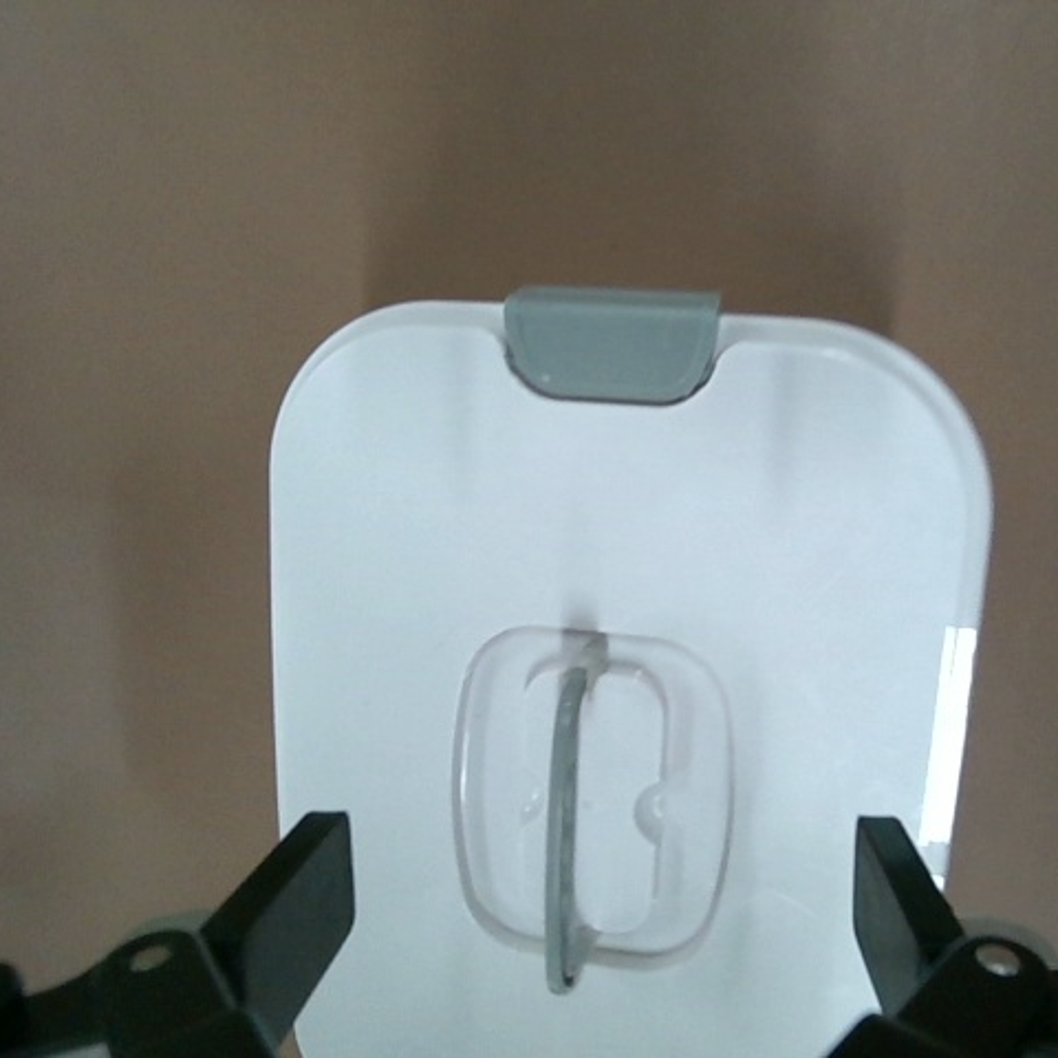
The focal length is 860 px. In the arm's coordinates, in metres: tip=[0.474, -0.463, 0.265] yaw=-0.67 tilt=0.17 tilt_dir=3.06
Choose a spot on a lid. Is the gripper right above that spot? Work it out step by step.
Lid: at (622, 629)
Spot straight below the gripper: (676, 664)
Gap right in the picture ≈ -0.017 m
Gap up in the picture ≈ 0.012 m
Picture right, in the arm's axes = (cos(yaw), sin(yaw)) = (cos(-0.67), sin(-0.67)) = (0.784, -0.621)
Picture up, in the arm's axes = (-sin(yaw), cos(yaw)) = (0.621, 0.784)
Move = gap right * picture right + gap up * picture up = -0.017 * (0.784, -0.621) + 0.012 * (0.621, 0.784) = (-0.006, 0.020) m
New position = tip + move = (0.474, -0.463) + (-0.006, 0.020) = (0.468, -0.443) m
Distance to move = sqrt((-0.006)^2 + 0.020^2) = 0.021 m
Lined up (within 0.02 m)? 0.021 >= 0.02, so no
